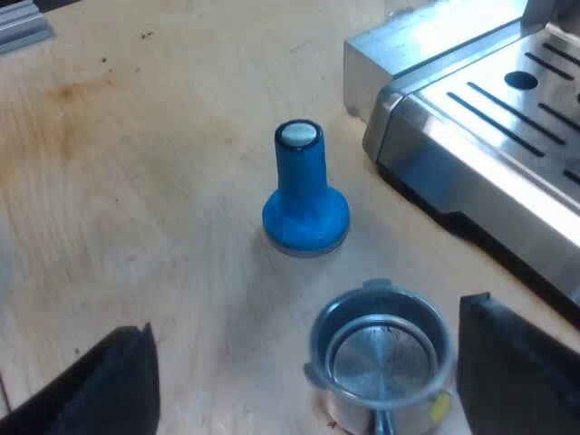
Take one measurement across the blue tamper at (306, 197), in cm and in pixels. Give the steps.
Physical span ~ 7.5 cm
Edges: (306, 120), (306, 255)
Span in pixels = 255 - 120 = 135 px
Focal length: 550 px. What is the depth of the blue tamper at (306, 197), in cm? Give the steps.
Depth = focal length * physical span / span in pixels = 550 * 7.5 / 135 = 30.6 cm
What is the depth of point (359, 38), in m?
0.365
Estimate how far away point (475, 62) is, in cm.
33.1
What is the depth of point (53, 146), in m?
0.392
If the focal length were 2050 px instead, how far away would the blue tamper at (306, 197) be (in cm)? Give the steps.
Depth = focal length * physical span / span in pixels = 2050 * 7.5 / 135 = 113.9 cm
